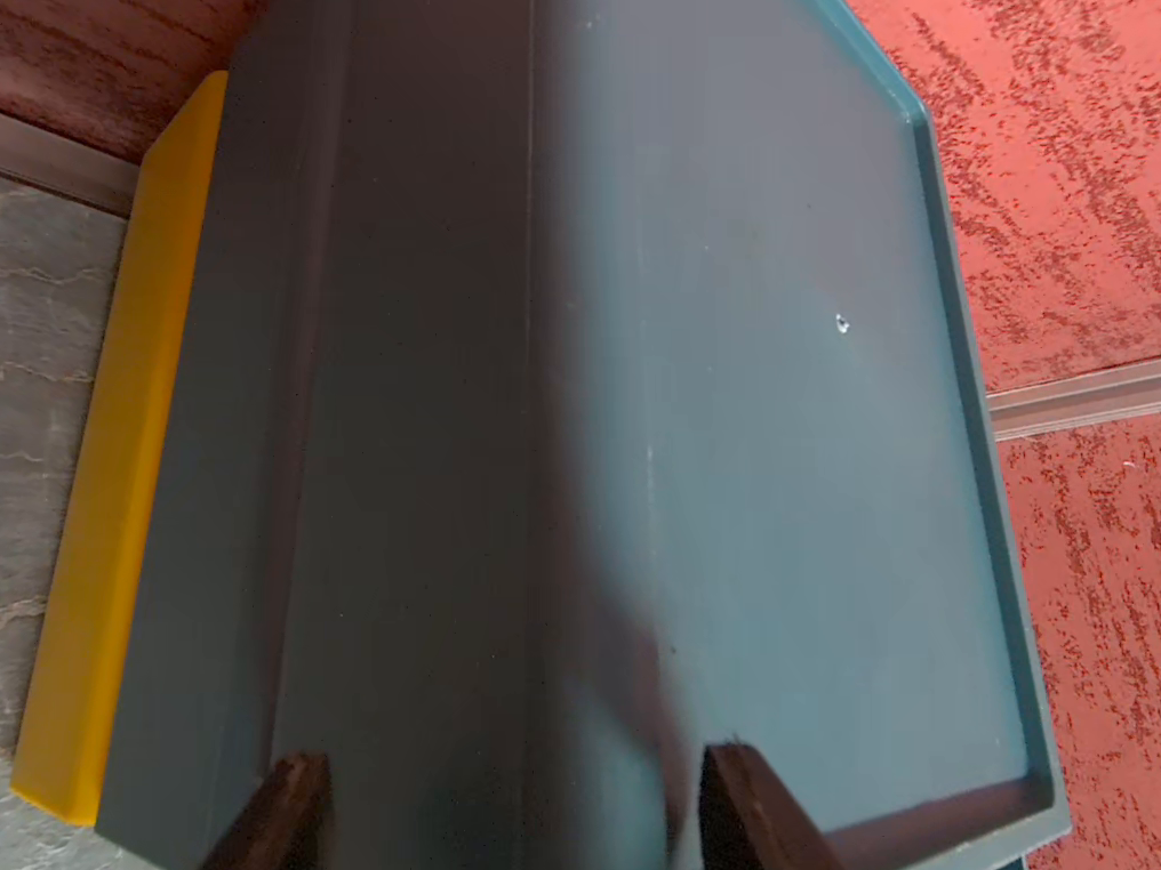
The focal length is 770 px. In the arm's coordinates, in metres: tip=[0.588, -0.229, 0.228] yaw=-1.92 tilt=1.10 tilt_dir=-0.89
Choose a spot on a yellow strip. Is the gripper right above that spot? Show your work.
Yellow strip: pixel (64, 739)
Going straight down, the gripper lands at: (518, 785)
Offset right in the picture ≈ -0.004 m
Offset up in the picture ≈ 0.001 m
Picture right, in the arm's axes = (cos(yaw), sin(yaw)) = (cos(-1.92), sin(-1.92)) = (-0.342, -0.940)
Picture up, in the arm's axes = (-sin(yaw), cos(yaw)) = (0.940, -0.342)
Move = offset right · picture right + offset up · picture up = -0.004 · (-0.342, -0.940) + 0.001 · (0.940, -0.342) = (0.002, 0.003) m
New position = tip + move = (0.588, -0.229) + (0.002, 0.003) = (0.590, -0.226) m
Length of the move = √(0.002² + 0.003²) = 0.004 m
Lined up (within 0.02 m)? 0.004 < 0.02, so yes
